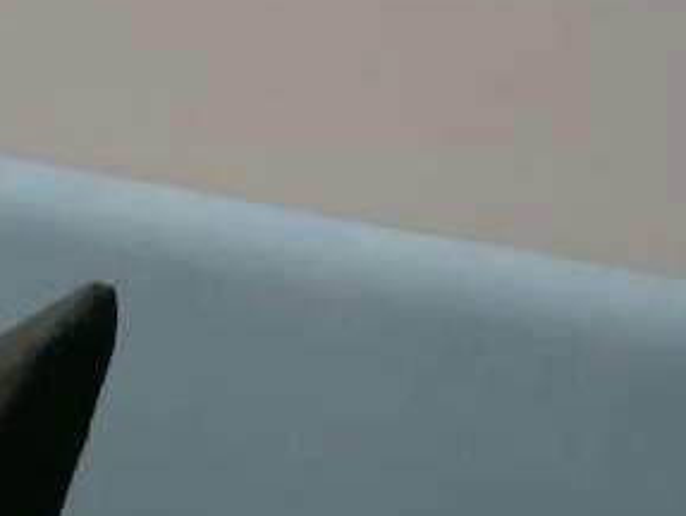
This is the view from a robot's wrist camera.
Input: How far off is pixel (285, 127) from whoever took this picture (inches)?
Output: That's 29.7in.
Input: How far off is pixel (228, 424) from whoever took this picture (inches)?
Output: That's 27.3in.
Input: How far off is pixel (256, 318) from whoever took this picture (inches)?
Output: That's 26.8in.
